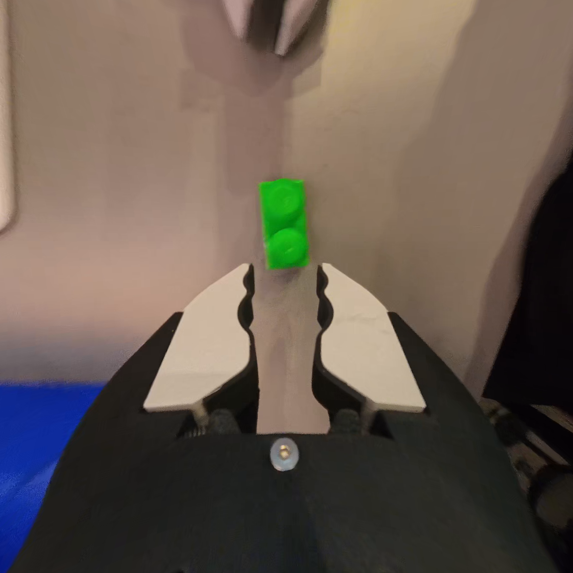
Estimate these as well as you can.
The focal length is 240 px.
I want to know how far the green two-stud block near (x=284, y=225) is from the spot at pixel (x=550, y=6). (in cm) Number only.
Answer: 26.2
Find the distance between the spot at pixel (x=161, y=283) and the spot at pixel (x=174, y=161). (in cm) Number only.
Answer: 9.4
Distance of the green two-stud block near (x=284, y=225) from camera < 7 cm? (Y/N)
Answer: N
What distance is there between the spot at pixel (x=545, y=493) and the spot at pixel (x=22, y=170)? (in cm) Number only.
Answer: 60.1
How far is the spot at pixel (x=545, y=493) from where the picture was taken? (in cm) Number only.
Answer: 28.1
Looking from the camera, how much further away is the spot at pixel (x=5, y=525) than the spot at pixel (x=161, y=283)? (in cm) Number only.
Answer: 3.3
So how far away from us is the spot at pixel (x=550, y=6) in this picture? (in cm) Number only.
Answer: 18.1
